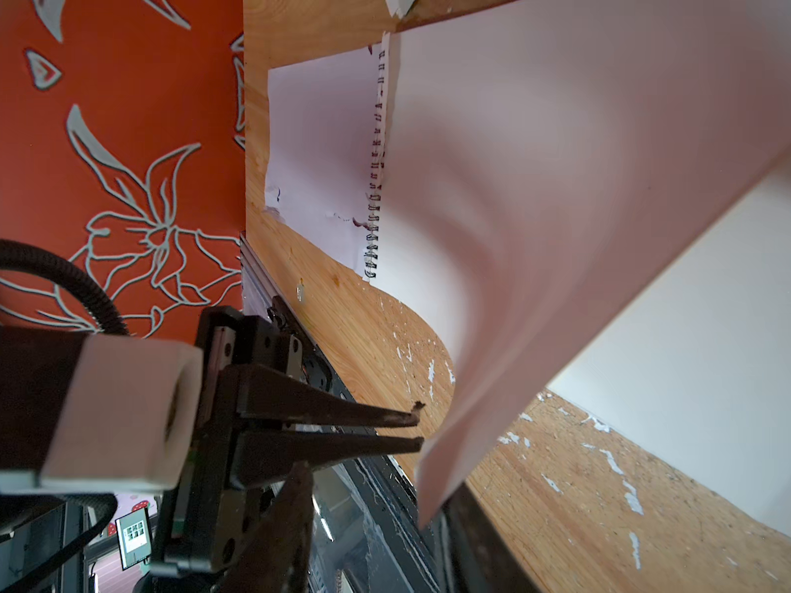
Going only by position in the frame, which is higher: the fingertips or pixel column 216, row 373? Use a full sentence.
Pixel column 216, row 373 is higher in the frame.
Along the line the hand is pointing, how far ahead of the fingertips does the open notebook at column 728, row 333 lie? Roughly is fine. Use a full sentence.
Looking down the gripper's axis, the fingertips are behind the open notebook at column 728, row 333 by 0.05 m.
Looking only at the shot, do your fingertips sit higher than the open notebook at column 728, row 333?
No.
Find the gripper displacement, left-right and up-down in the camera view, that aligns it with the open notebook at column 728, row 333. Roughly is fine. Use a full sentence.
The in-plane displacement between the gripper axis and the open notebook at column 728, row 333 amounts to 0.14 m right and 0.01 m up.
